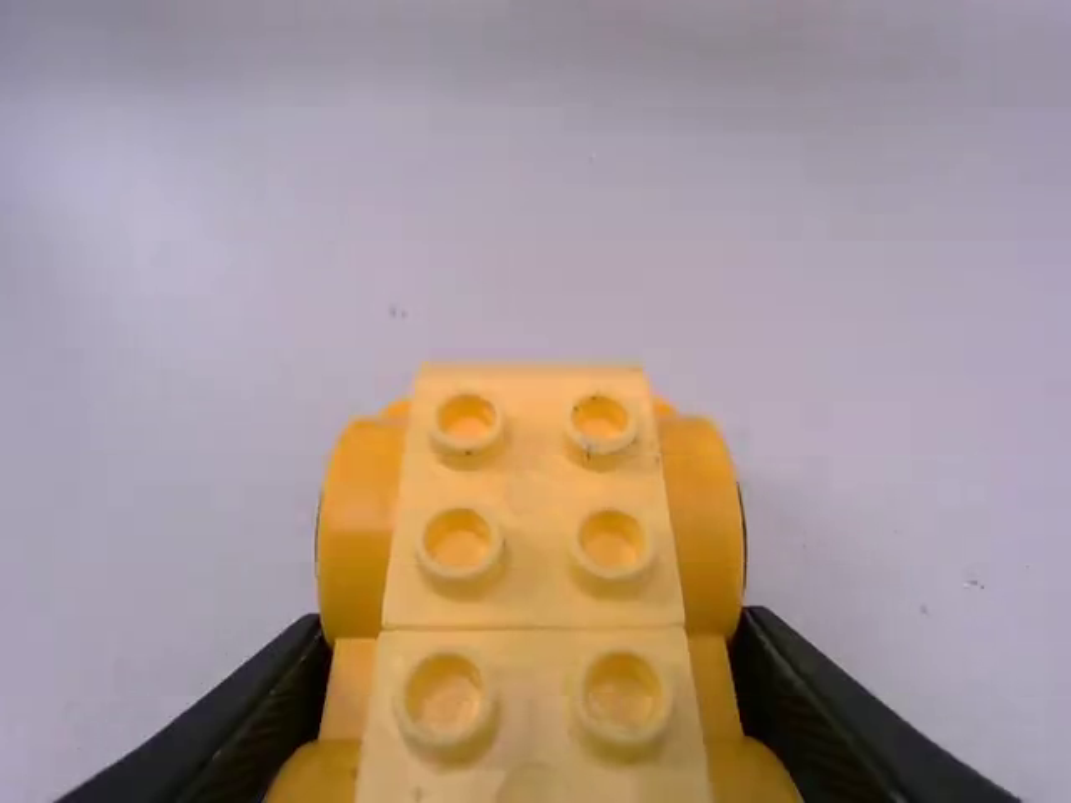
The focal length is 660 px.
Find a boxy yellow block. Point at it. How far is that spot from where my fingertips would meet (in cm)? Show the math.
Where the fingertips would meet: pixel (542, 649), depth ~ 9.5 cm
Boxy yellow block: pixel (532, 522), depth ~ 7.0 cm
Ahead = object depth - fingertip depth = 7.0 - 9.5 = -2.5 cm
Right of the fingertips ~ -0.1 cm
Down from the fingertips ~ -2.3 cm
Straight-line distance = sqrt(ahead**2 + right**2 + down**2) = sqrt((-2.5)**2 + (-0.1)**2 + (-2.3)**2) = 3.4 cm
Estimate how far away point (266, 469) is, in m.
0.124
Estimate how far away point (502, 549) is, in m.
0.068
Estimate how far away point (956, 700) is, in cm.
9.8
